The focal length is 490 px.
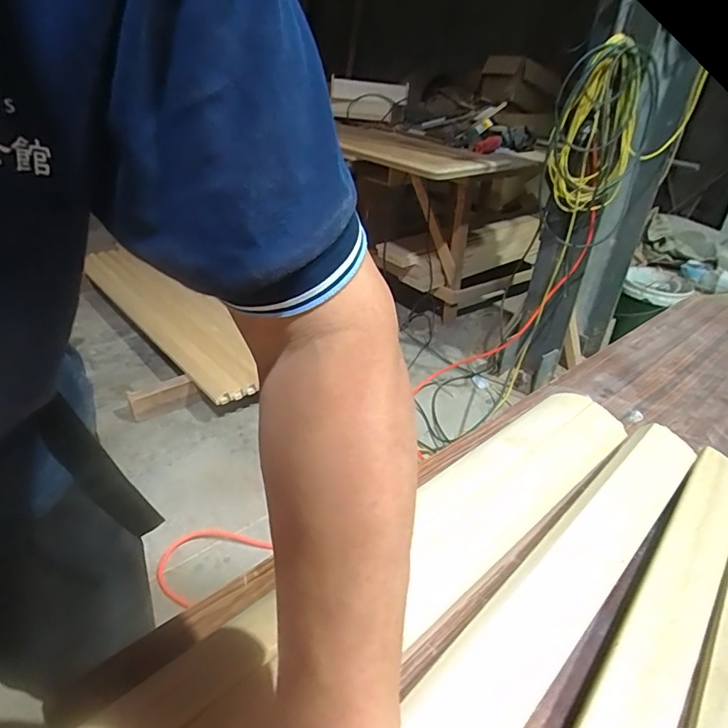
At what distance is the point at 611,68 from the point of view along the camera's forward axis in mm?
1484

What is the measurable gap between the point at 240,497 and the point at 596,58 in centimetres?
170.7

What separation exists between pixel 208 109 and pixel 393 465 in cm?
17.6

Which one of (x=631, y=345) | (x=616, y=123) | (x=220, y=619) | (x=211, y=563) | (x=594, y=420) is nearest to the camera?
(x=220, y=619)

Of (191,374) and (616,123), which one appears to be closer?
(616,123)

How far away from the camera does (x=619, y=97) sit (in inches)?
59.27

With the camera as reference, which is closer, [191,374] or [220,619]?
[220,619]

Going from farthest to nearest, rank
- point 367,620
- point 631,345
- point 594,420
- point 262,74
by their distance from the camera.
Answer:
1. point 631,345
2. point 594,420
3. point 367,620
4. point 262,74

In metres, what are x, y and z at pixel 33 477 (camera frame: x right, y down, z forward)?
(-0.277, 0.095, 0.413)

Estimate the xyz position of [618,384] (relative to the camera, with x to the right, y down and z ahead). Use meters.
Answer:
(0.384, 0.031, 0.743)

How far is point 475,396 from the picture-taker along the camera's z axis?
2.185 m

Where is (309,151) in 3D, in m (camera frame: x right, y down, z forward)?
(-0.025, -0.095, 0.220)

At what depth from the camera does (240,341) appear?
2.034 m

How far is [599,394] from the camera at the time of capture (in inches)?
27.85

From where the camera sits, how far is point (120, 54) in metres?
0.175

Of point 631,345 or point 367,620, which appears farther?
point 631,345

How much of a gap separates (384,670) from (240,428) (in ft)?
5.672

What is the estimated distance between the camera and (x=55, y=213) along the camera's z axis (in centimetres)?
20.4

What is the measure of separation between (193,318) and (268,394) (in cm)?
206.3

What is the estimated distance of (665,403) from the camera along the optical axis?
2.261 feet

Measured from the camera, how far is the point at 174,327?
206.0 centimetres

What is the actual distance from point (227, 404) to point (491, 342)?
1.463 meters

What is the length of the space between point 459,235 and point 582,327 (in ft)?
2.830
